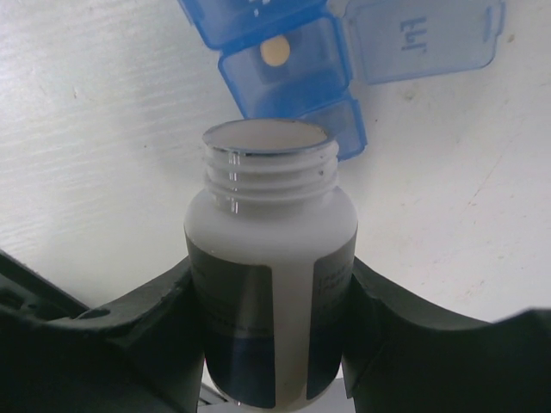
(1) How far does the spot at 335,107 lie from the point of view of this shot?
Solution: 0.117m
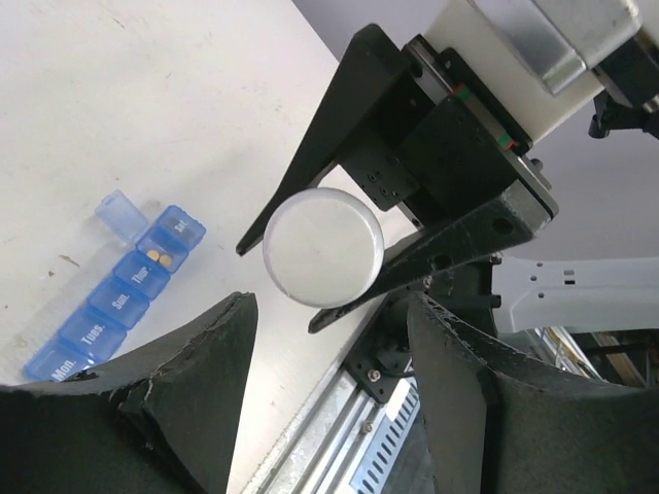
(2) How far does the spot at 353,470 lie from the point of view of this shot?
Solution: 0.401m
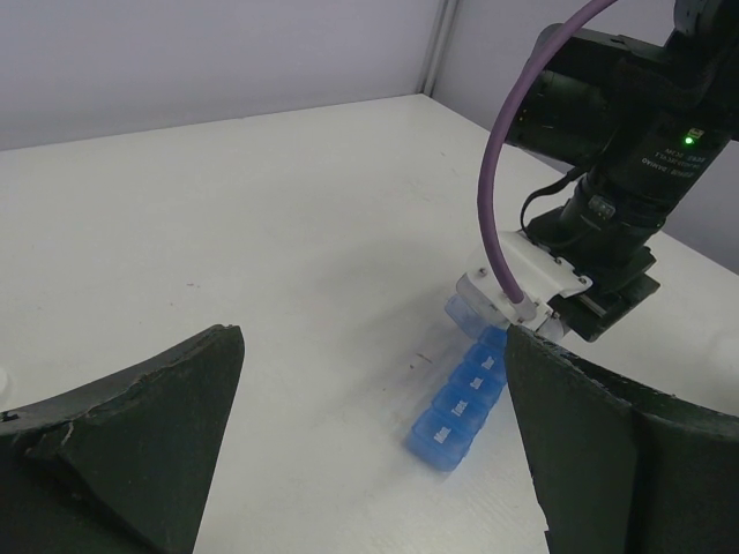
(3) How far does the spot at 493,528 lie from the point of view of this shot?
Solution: 0.297m
